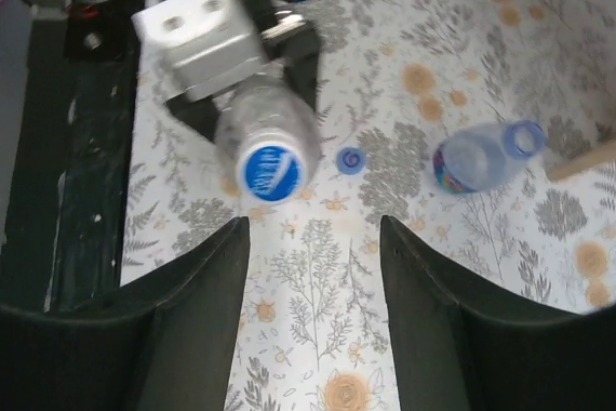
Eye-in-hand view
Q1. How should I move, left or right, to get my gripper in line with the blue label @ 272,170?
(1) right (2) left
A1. 2

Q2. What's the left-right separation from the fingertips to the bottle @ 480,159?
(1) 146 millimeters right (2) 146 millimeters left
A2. 1

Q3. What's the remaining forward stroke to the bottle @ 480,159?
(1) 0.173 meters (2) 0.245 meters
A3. 1

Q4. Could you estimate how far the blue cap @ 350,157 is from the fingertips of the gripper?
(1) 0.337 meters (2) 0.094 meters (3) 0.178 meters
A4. 1

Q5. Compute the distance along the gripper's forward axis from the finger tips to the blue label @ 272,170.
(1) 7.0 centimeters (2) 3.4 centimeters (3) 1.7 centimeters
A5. 2

